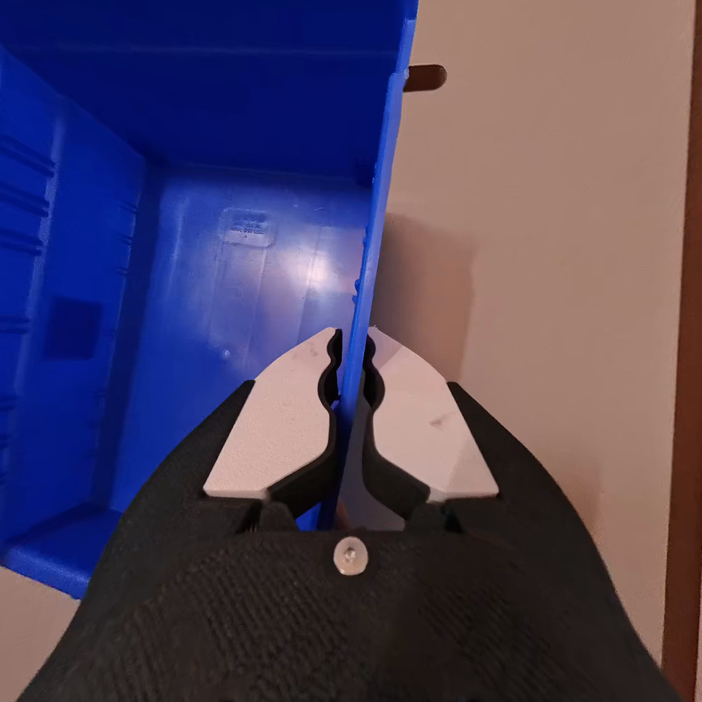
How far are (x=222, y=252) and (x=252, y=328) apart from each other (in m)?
0.060

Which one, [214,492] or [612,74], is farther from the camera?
[612,74]

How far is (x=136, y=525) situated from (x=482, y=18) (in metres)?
0.346

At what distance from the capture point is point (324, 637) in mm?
41

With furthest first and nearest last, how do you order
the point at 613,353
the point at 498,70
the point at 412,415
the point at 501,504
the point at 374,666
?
the point at 498,70 > the point at 613,353 > the point at 412,415 > the point at 501,504 > the point at 374,666

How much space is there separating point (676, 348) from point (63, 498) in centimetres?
41.2

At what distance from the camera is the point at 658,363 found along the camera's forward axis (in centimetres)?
18.2

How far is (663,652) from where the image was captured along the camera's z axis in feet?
0.569

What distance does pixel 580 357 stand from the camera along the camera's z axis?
0.190 metres

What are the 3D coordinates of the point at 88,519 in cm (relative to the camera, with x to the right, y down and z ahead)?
(-18.2, 11.7, 20.4)

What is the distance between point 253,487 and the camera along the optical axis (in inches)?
2.53

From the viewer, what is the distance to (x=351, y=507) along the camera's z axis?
0.208 metres

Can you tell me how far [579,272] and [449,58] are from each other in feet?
0.599

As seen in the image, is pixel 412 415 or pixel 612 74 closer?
pixel 412 415

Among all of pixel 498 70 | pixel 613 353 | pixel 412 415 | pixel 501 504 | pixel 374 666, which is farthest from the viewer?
pixel 498 70

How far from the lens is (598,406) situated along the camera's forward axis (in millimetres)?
187

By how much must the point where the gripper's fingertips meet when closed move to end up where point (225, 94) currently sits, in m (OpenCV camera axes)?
(-0.066, -0.127, 0.011)

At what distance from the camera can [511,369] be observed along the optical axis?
0.197m

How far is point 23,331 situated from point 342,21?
228mm

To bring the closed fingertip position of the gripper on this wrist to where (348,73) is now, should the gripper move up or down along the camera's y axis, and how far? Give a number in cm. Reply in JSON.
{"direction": "up", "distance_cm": 11.8}

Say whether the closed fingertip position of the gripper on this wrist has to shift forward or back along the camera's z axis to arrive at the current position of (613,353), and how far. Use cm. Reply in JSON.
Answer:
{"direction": "forward", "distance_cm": 4.3}

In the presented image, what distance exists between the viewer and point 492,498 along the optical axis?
0.207 feet

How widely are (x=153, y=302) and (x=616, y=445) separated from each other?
32.7 centimetres

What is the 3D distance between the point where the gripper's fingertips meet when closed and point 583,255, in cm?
17.0

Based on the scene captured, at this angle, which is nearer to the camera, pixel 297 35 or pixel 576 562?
pixel 576 562

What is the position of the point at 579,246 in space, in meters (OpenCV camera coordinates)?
(0.151, -0.069, 0.194)

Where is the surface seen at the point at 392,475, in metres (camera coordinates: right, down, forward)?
(0.010, 0.029, 0.069)
